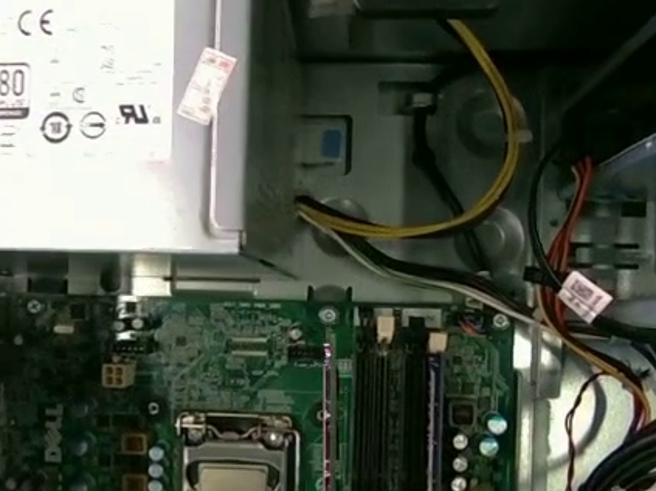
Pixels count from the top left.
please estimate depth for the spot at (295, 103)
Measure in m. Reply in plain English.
About 0.246 metres.
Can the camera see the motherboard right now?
yes
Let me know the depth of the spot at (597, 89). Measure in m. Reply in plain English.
Its depth is about 0.236 metres.
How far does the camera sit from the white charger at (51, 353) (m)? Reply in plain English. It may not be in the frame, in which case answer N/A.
N/A
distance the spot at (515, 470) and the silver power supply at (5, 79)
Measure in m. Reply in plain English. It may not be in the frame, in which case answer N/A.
About 0.243 metres.
